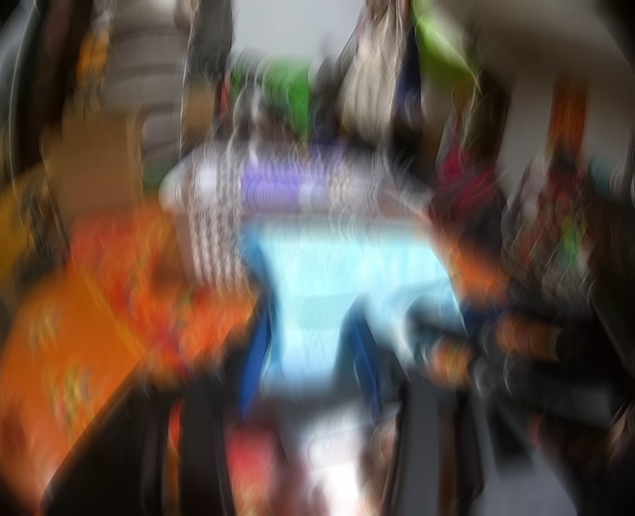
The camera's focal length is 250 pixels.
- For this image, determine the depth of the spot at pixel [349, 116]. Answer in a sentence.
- The distance between the lens and the spot at pixel [349, 116] is 855 mm.
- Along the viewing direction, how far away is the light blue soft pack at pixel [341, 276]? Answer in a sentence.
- The light blue soft pack at pixel [341, 276] is at a depth of 131 mm.
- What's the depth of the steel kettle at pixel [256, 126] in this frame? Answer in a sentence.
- The camera is separated from the steel kettle at pixel [256, 126] by 432 mm.
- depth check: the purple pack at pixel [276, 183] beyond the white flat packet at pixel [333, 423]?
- yep
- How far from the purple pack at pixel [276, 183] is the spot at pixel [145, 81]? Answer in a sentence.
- In the real scene, the spot at pixel [145, 81] and the purple pack at pixel [276, 183] are separated by 443 mm, point to point.
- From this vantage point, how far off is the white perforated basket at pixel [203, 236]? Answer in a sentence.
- From the lens, the white perforated basket at pixel [203, 236] is about 231 mm away.
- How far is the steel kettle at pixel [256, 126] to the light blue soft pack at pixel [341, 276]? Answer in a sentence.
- Measured point to point, the steel kettle at pixel [256, 126] and the light blue soft pack at pixel [341, 276] are 424 mm apart.
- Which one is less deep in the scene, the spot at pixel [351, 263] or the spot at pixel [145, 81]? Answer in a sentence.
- When the spot at pixel [351, 263] and the spot at pixel [145, 81] are compared by distance to the camera, the closer is the spot at pixel [351, 263].
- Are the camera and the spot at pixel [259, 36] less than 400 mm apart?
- nope
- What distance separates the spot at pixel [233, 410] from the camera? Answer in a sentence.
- The scene depth at the spot at pixel [233, 410] is 64 mm.
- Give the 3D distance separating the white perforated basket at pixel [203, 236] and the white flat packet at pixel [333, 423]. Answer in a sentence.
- The white perforated basket at pixel [203, 236] and the white flat packet at pixel [333, 423] sit about 207 mm from each other.
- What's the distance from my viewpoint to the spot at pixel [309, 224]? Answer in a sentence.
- By my estimate, the spot at pixel [309, 224] is 244 mm from the camera.
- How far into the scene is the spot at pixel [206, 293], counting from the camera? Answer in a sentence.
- In this image, the depth of the spot at pixel [206, 293] is roughly 279 mm.
